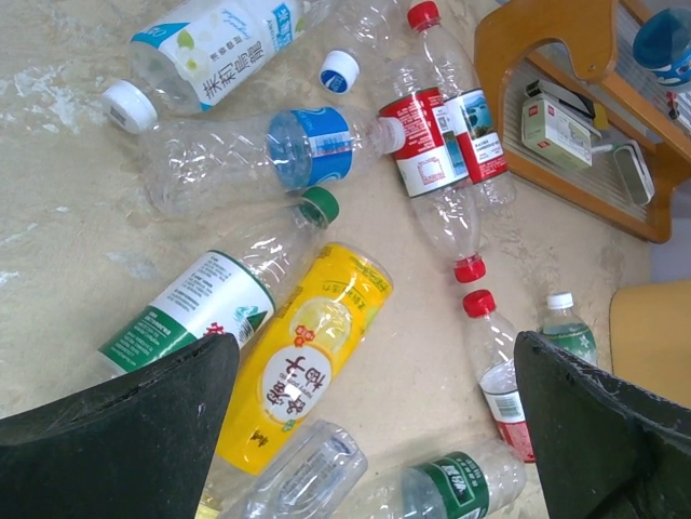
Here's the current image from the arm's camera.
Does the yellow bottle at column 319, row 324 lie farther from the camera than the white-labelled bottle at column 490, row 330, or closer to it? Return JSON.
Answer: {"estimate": "closer"}
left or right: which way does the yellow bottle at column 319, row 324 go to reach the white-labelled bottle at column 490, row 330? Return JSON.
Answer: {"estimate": "right"}
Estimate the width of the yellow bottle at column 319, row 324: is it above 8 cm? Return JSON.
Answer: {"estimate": false}
